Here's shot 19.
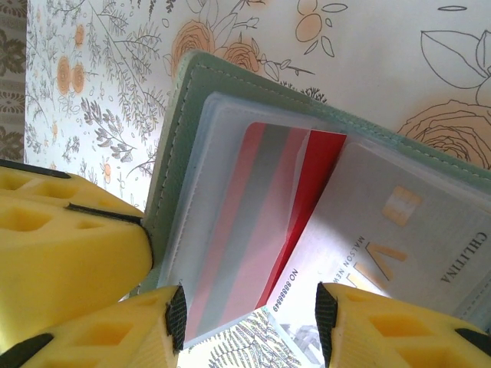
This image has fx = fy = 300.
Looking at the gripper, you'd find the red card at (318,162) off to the right in this shot.
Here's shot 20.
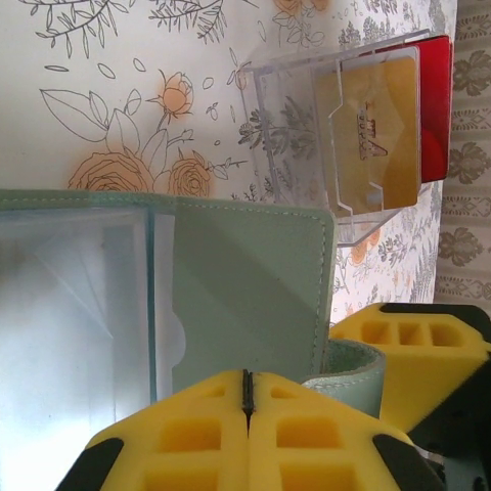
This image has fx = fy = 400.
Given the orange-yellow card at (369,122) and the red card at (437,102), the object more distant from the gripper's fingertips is the red card.
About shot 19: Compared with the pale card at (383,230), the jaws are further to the left in the image.
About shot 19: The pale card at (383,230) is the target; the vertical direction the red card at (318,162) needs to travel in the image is down.
